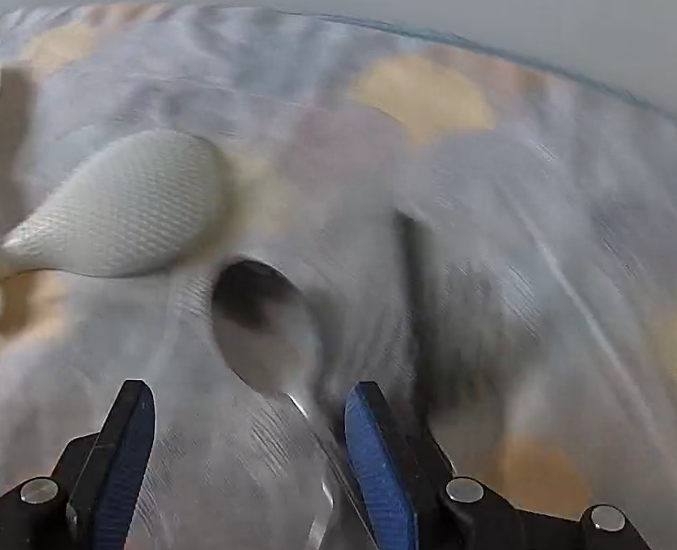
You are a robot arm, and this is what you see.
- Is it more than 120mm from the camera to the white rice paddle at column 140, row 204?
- yes
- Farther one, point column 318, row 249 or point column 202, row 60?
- point column 202, row 60
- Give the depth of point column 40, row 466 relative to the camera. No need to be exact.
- 142mm
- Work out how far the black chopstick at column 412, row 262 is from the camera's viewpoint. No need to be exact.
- 165mm
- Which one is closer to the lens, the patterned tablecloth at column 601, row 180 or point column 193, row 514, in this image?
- point column 193, row 514
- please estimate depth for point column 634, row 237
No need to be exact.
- 162mm
